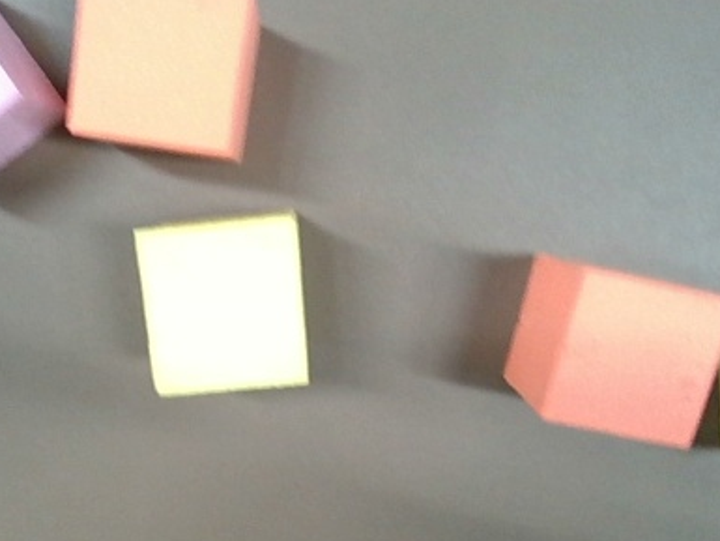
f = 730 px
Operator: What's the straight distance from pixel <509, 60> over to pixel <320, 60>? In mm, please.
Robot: 81
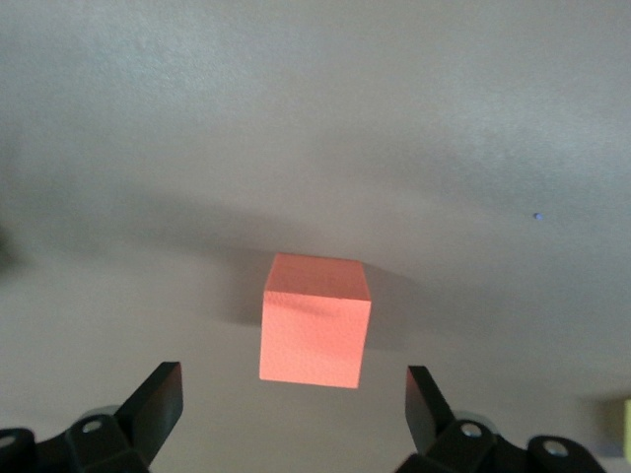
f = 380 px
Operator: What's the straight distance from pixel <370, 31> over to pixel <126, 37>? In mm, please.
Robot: 146
